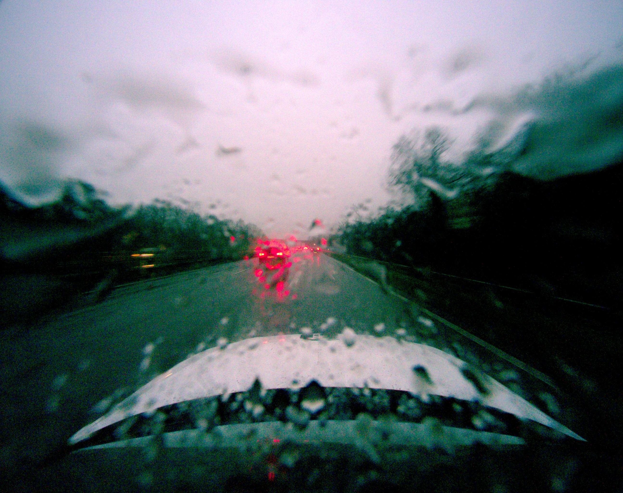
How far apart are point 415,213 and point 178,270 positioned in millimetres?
15452

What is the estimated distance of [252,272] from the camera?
15.1 meters

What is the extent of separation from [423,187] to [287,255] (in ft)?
34.5

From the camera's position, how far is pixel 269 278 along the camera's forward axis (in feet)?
50.2

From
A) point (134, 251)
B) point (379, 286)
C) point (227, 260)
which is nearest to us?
point (379, 286)

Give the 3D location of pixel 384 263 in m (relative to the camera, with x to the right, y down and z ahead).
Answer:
(9.58, 2.51, 32.58)

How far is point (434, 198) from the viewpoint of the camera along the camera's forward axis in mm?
6600

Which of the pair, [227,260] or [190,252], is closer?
[190,252]

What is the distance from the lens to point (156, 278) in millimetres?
12059

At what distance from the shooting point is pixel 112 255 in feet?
38.7

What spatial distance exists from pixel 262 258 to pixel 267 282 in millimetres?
1565

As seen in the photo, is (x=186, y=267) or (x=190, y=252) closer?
(x=186, y=267)

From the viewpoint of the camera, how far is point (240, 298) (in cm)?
692

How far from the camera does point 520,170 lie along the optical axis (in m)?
5.77

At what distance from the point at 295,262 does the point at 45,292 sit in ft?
35.7

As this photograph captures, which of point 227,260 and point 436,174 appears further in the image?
point 227,260

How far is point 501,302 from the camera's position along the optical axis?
4.40 meters

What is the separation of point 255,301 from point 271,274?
853 centimetres

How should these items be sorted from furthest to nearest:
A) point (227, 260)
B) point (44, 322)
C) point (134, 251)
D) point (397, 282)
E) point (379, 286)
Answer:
1. point (227, 260)
2. point (134, 251)
3. point (397, 282)
4. point (379, 286)
5. point (44, 322)

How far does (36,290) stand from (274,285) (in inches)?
395

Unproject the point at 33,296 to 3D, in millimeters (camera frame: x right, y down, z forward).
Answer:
(-9072, 1638, 7499)

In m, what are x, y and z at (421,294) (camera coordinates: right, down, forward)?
(3.27, 1.51, 7.21)

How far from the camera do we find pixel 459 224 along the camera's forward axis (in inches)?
253
